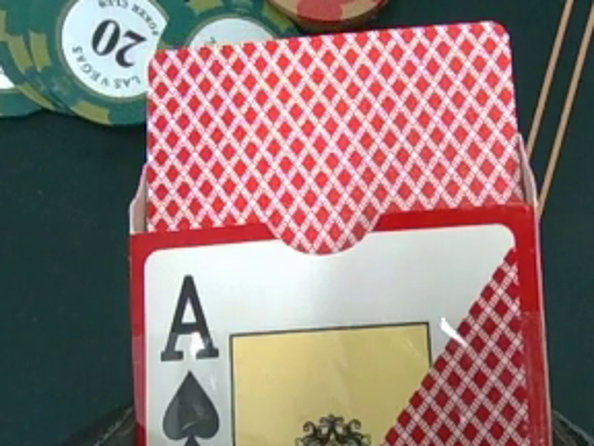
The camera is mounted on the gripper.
Input: Does the gap between the lens and point (547, 129) exceed 5.6 in? Return a boolean.
Output: true
Input: Determine whether point (289, 213) is located at a distance greater than 2.6 in from the camera. Return a boolean.
Output: true
Input: Determine the additional camera distance of point (44, 277) over point (232, 81). Use inches. Tell me briefly.
Output: I'd say 2.9 in.
Input: Are the camera and point (69, 273) separated by more than 20 in? Return a boolean.
Output: false
Input: please estimate depth for point (130, 67)
Use inches. Tell me briefly.
Output: About 8.2 in from the camera.
Input: Distance of point (289, 213) relative to point (130, 67) (inches)? Tell me briefly.
Output: Around 3.8 in.
Input: distance camera point (128, 34)
Use inches. Tell me briefly.
Output: Looks like 8.2 in.
